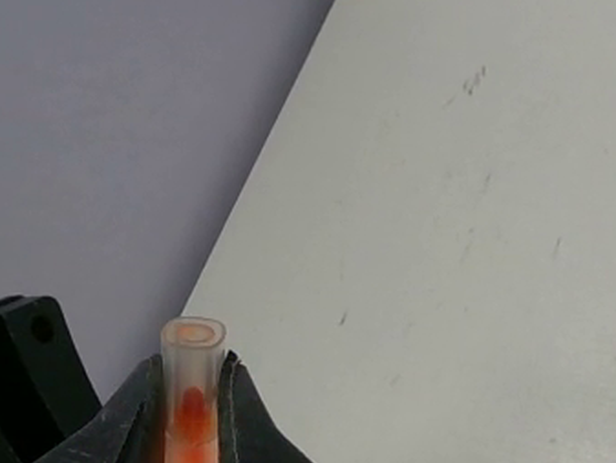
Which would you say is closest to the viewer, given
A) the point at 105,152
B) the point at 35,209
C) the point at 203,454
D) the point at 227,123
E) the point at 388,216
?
the point at 203,454

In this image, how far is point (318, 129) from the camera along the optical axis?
726 mm

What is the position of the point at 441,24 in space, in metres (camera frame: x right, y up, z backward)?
(0.116, 0.182, -0.673)

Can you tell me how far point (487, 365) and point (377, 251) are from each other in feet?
0.488

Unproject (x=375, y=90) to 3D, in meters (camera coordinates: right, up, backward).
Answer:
(0.060, 0.129, -0.692)

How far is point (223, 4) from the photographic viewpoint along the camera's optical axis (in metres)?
0.782

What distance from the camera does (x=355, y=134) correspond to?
2.225 feet

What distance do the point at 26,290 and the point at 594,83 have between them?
19.43 inches

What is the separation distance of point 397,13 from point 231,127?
0.669 ft

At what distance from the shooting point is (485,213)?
1.714 feet

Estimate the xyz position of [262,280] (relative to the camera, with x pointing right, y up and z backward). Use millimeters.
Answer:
(-43, -46, -660)

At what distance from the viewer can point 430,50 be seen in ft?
2.185

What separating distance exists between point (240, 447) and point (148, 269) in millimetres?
648

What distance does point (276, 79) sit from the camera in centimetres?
83.1

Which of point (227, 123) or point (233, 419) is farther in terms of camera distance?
point (227, 123)

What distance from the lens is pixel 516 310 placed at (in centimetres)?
46.4

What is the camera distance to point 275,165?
0.747 metres

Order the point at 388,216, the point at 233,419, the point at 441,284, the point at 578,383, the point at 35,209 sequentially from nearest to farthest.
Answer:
1. the point at 233,419
2. the point at 578,383
3. the point at 441,284
4. the point at 388,216
5. the point at 35,209

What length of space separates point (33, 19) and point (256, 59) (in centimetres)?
25.4

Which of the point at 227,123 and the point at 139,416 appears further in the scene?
the point at 227,123

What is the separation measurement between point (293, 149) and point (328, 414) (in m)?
0.306

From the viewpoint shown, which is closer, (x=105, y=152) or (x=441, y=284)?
(x=441, y=284)

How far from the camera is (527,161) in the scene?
0.523 m
